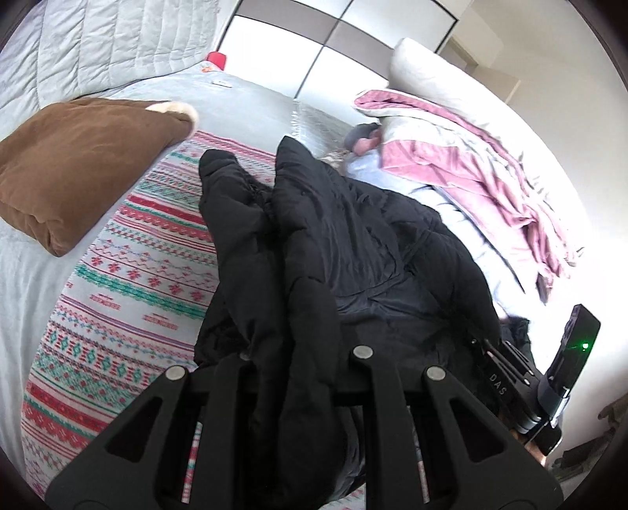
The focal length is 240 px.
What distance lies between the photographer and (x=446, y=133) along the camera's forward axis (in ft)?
1.47

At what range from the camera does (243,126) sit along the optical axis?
25.19 inches

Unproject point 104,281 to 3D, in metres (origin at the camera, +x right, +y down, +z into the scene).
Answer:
(-0.227, 0.036, 0.203)

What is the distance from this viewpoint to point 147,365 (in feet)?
0.59

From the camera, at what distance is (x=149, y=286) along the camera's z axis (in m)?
0.23

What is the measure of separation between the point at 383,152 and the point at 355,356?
1.645 feet

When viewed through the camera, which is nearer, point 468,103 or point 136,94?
point 468,103

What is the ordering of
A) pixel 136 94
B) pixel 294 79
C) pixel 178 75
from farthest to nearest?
1. pixel 294 79
2. pixel 178 75
3. pixel 136 94

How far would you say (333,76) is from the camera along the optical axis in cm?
158.7

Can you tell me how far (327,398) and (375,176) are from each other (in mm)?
518

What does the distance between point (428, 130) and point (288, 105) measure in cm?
83.1

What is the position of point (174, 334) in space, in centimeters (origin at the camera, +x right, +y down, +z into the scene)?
(-13.7, 8.9, 21.5)

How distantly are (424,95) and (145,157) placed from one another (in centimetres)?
58.9

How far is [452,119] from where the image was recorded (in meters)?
0.44

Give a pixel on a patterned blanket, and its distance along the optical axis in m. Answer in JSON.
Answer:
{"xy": [130, 283], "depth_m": 0.222}

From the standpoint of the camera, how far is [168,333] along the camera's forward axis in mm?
212

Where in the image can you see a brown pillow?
(75, 173)

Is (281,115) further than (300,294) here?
Yes

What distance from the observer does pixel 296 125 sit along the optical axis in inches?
33.59

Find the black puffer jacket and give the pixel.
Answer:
[353,251]
